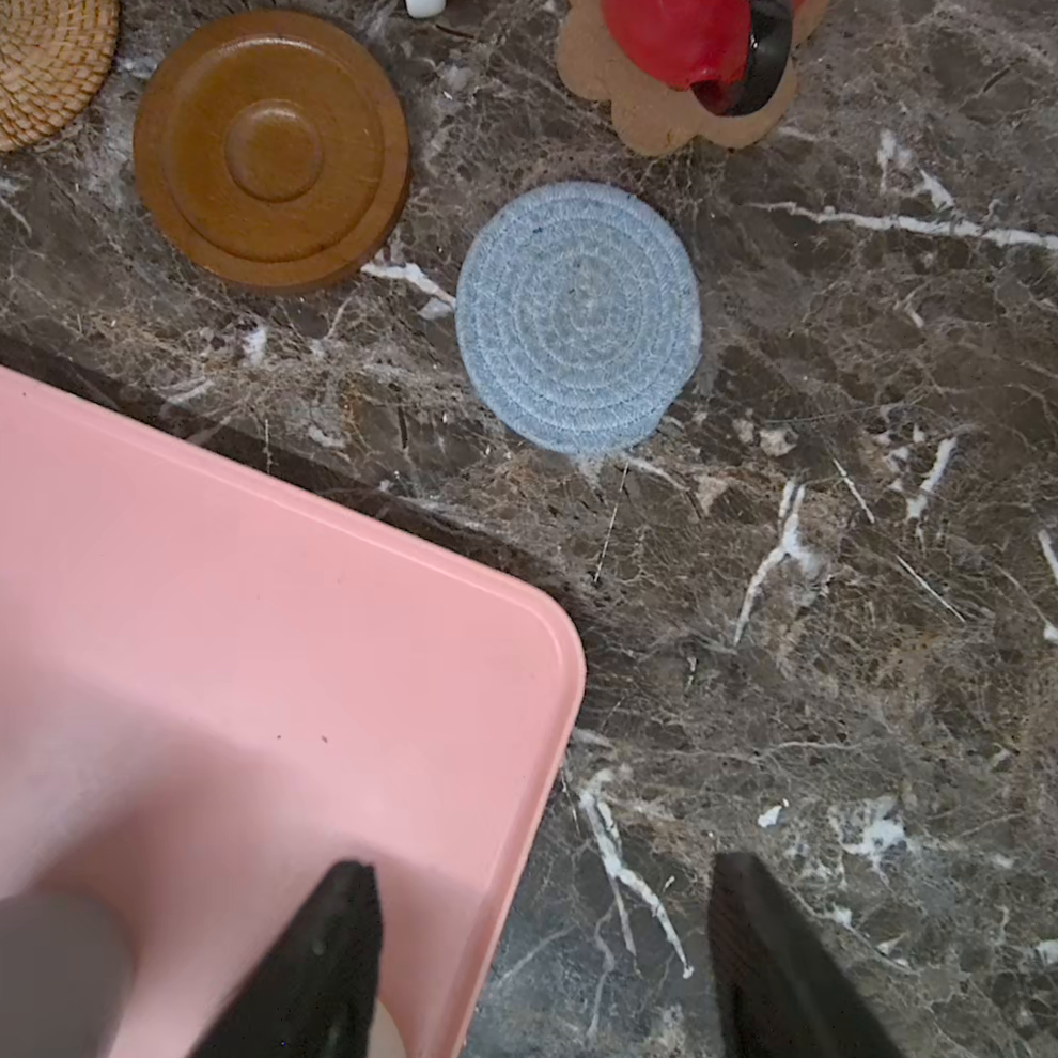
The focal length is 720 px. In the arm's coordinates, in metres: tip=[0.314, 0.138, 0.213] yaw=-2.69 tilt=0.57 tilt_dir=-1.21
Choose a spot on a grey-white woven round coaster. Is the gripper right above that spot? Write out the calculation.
Grey-white woven round coaster: pixel (578, 312)
Where the gripper would land: (510, 671)
Error right in the picture ≈ 0.028 m
Error up in the picture ≈ 0.139 m
Picture right, in the arm's axes = (cos(yaw), sin(yaw)) = (cos(-2.69), sin(-2.69)) = (-0.900, -0.436)
Picture up, in the arm's axes = (-sin(yaw), cos(yaw)) = (0.436, -0.900)
Move = error right * picture right + error up * picture up = 0.028 * (-0.900, -0.436) + 0.139 * (0.436, -0.900) = (0.035, -0.137) m
Goal = tip + move = (0.314, 0.138) + (0.035, -0.137) = (0.349, 0.001) m
Length of the move = sqrt(0.035^2 + (-0.137)^2) = 0.141 m
Lined up (within 0.02 m)? 0.141 >= 0.02, so no
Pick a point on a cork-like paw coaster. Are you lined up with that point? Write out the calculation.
Cork-like paw coaster: pixel (656, 115)
Where the gripper would land: (510, 671)
Error right in the picture ≈ 0.062 m
Error up in the picture ≈ 0.220 m
Picture right, in the arm's axes = (cos(yaw), sin(yaw)) = (cos(-2.69), sin(-2.69)) = (-0.900, -0.436)
Picture up, in the arm's axes = (-sin(yaw), cos(yaw)) = (0.436, -0.900)
Move = error right * picture right + error up * picture up = 0.062 * (-0.900, -0.436) + 0.220 * (0.436, -0.900) = (0.040, -0.225) m
Goal = tip + move = (0.314, 0.138) + (0.040, -0.225) = (0.354, -0.087) m
Length of the move = sqrt(0.040^2 + (-0.225)^2) = 0.229 m
Lined up (within 0.02 m)? 0.229 >= 0.02, so no
